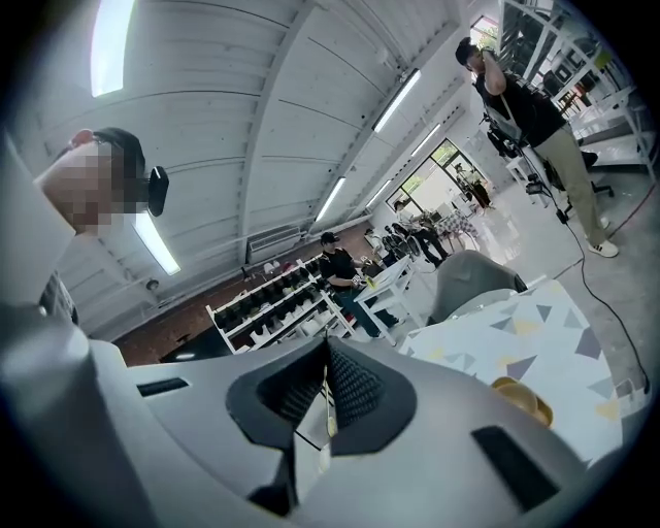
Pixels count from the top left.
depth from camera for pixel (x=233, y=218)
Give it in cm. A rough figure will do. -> Around 231 cm.
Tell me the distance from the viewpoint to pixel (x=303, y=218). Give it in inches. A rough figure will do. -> Around 150 in.
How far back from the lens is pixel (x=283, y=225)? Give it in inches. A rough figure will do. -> Around 124 in.
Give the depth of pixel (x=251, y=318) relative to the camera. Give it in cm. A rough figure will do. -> Around 247 cm.
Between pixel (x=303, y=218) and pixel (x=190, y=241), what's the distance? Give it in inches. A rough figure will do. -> Around 100 in.
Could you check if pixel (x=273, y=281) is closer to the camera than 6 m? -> Yep.
